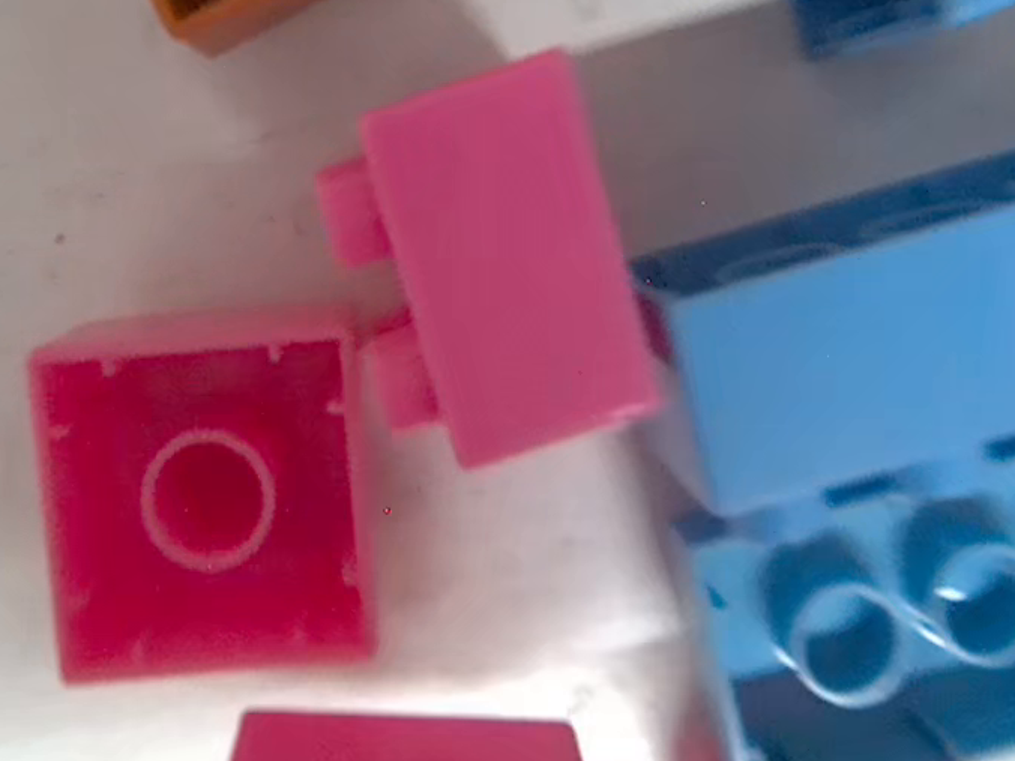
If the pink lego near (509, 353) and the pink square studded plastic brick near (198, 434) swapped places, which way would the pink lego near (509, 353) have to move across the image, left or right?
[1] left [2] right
1
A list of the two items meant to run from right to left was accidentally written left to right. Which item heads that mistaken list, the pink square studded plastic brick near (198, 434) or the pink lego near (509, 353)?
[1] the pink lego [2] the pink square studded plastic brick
2
